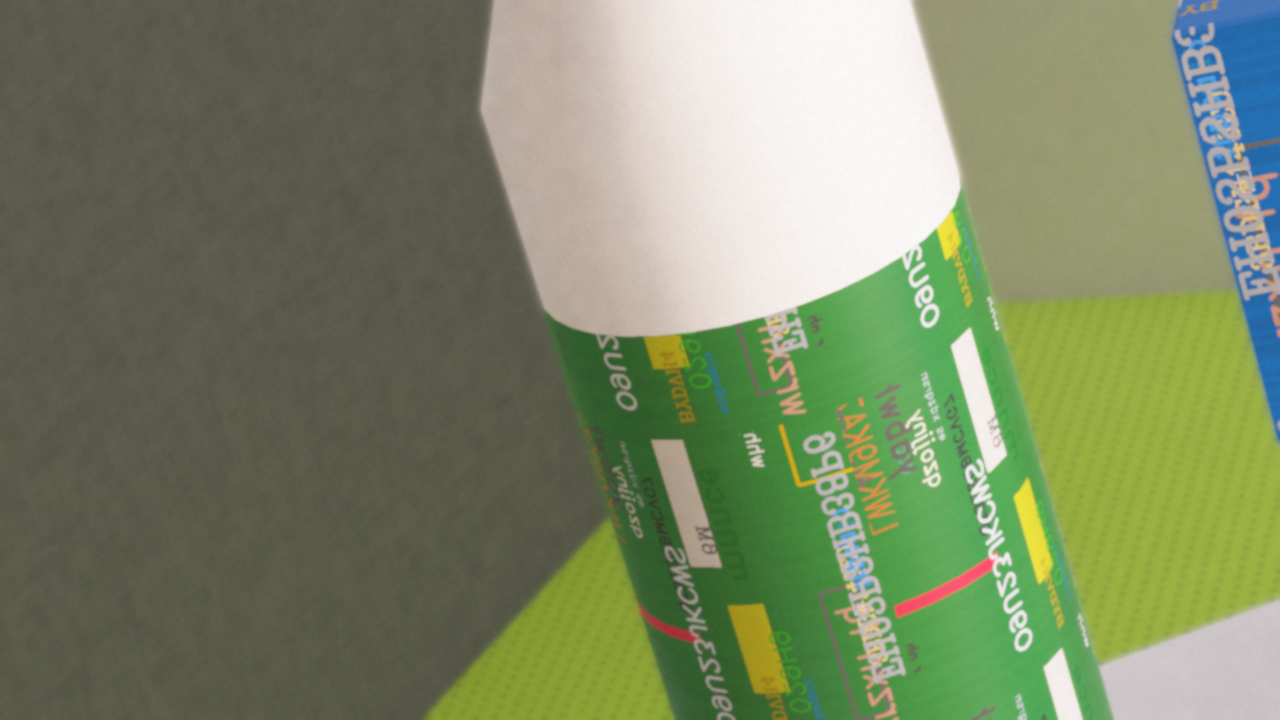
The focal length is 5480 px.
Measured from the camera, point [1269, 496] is 15 feet away.
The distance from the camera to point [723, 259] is 3 feet.
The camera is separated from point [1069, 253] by 16 feet.
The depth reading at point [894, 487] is 3 feet.
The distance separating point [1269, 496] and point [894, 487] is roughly 12 feet.
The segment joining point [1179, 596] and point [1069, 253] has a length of 2 feet.
